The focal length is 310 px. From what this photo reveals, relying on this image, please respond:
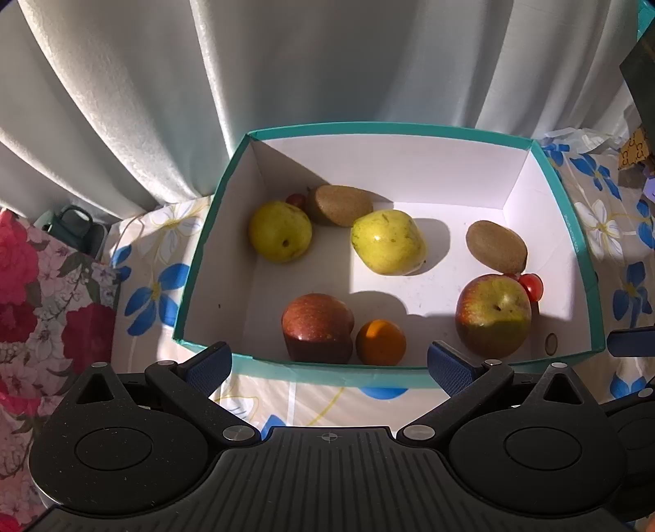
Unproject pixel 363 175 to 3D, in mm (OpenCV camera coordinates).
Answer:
(37, -98, 308)

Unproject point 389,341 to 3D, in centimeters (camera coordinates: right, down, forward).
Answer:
(4.9, 5.6, 23.3)

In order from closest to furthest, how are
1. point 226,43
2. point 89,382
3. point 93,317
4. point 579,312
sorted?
point 89,382
point 579,312
point 226,43
point 93,317

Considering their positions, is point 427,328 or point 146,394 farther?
point 427,328

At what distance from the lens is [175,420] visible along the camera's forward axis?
6.1 centimetres

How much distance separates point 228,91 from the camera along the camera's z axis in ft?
0.811

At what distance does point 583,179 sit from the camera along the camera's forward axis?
32.9cm

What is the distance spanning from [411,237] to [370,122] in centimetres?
10.9

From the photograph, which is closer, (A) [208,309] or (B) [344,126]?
(A) [208,309]

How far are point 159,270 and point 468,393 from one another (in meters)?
0.360

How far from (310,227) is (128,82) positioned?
23.9 cm

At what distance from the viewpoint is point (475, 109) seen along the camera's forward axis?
0.350 meters

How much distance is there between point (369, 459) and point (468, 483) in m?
0.021

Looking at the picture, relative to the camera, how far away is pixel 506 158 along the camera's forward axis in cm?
25.2

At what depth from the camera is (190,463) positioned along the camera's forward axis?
1.88 inches

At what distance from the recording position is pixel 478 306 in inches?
8.52

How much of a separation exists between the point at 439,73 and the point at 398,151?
0.468 ft

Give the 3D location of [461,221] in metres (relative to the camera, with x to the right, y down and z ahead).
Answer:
(0.149, -0.054, 0.317)

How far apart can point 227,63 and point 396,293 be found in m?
0.270

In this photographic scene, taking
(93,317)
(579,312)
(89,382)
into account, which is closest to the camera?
(89,382)

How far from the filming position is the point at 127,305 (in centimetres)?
32.1

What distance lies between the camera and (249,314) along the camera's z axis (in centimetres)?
29.5

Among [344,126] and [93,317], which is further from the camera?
[93,317]
